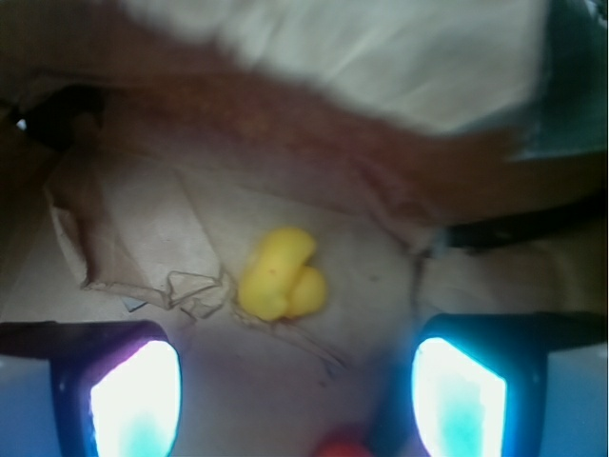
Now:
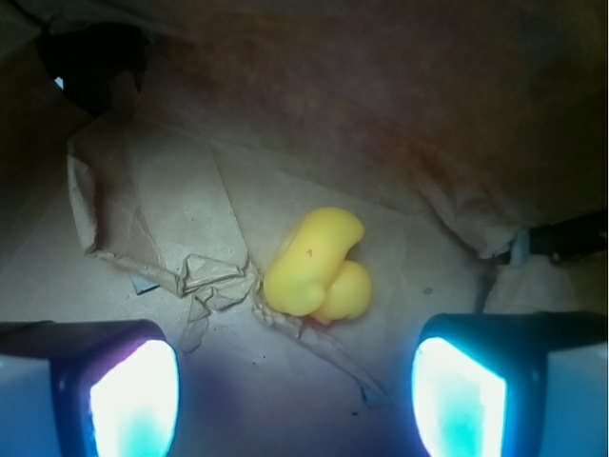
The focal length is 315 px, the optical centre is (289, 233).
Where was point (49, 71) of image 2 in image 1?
[12, 120]
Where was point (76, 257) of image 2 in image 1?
[69, 286]
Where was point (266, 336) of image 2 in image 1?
[245, 333]
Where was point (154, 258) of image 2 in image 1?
[140, 279]
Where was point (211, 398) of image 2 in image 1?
[206, 388]
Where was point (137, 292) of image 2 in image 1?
[129, 310]
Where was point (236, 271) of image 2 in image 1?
[213, 282]
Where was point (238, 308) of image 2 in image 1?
[219, 313]
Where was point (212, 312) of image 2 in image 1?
[197, 319]
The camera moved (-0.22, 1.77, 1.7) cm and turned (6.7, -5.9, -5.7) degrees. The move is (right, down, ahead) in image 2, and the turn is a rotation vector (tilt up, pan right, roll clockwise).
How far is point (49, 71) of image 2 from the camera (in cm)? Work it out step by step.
Same point in image 1: (12, 120)
Lens distortion: too large to triangulate
Depth by eye ≈ 9.5 cm
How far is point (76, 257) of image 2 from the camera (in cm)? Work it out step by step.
Same point in image 1: (69, 286)
Lens distortion: too large to triangulate
Depth by eye ≈ 10.1 cm
